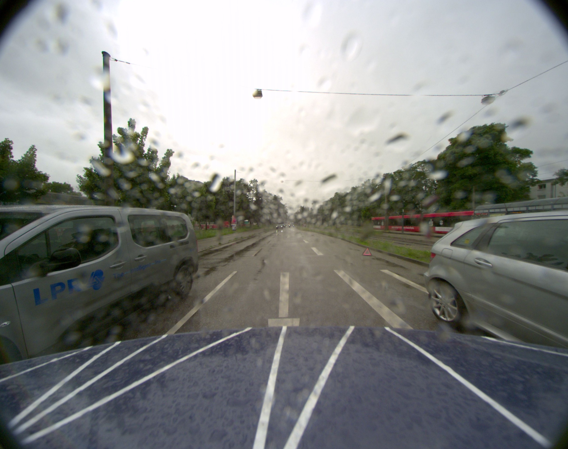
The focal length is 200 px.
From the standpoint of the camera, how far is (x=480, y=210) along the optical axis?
17.4 meters

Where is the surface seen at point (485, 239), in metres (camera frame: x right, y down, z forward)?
(2.44, 0.16, 2.43)

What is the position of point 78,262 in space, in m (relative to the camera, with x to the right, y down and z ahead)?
(-2.52, 0.43, 2.43)

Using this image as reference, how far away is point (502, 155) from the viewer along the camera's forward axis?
33.0 meters

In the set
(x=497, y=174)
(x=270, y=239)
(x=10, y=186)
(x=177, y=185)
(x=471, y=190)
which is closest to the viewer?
(x=10, y=186)

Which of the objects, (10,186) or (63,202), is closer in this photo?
(10,186)

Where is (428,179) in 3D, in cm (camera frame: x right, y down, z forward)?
(3409, -1126, 4741)

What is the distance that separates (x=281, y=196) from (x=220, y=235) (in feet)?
145

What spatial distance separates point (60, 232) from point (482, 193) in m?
49.8

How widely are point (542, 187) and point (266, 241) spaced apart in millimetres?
78158

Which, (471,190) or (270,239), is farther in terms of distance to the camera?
(471,190)

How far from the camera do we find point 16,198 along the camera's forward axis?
1199cm

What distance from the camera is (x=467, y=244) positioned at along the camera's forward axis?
8.68 ft

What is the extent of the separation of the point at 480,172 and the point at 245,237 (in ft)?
145

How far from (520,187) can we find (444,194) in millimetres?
24471

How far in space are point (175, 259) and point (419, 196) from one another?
58.4m

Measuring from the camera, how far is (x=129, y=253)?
9.28 ft

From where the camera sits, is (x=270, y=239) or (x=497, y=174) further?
(x=497, y=174)

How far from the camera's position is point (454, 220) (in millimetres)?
29558

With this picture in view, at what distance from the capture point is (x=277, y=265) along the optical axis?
769 cm

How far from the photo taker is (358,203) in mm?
78102

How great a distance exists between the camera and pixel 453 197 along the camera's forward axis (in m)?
36.8

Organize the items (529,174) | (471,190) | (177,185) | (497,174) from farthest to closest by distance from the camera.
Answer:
(529,174)
(471,190)
(497,174)
(177,185)
